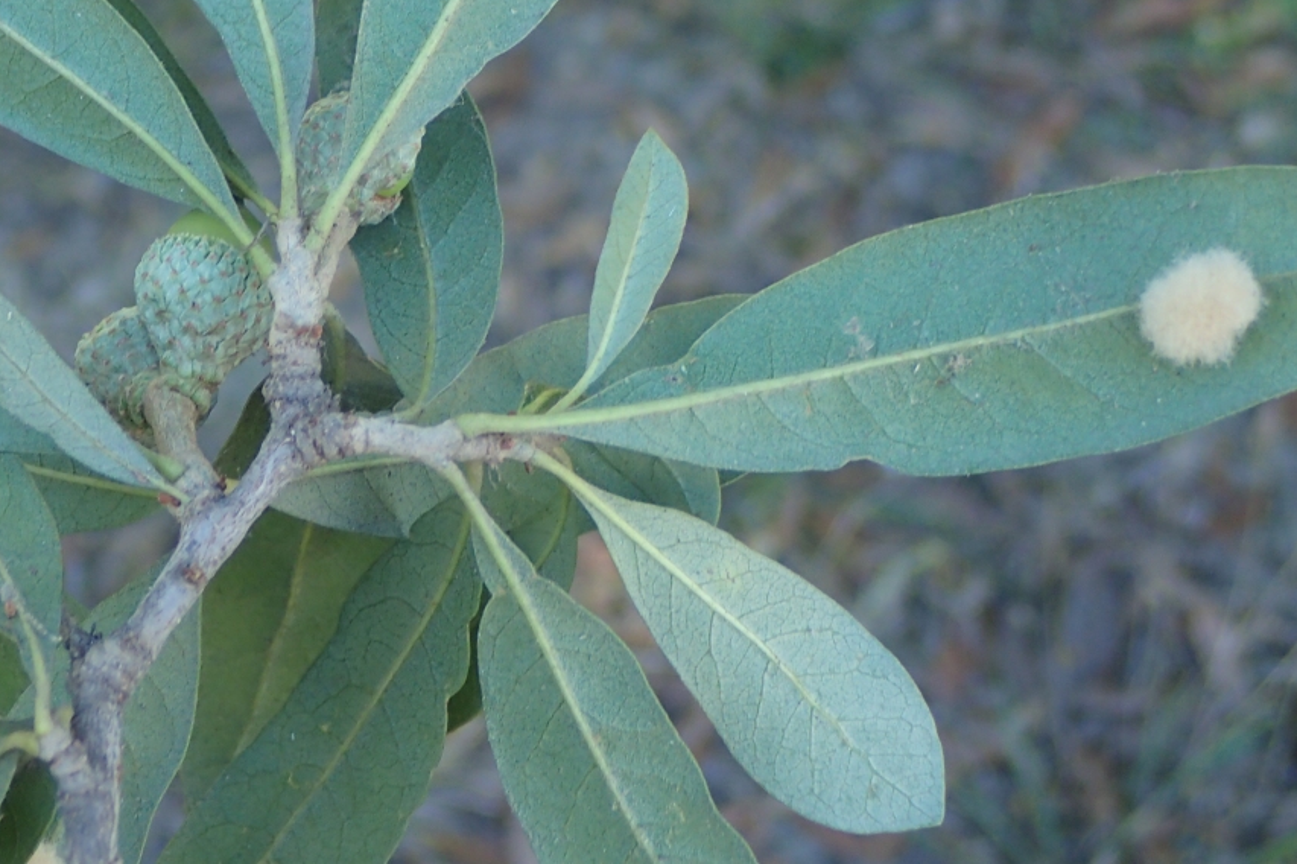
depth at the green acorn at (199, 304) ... 8 in
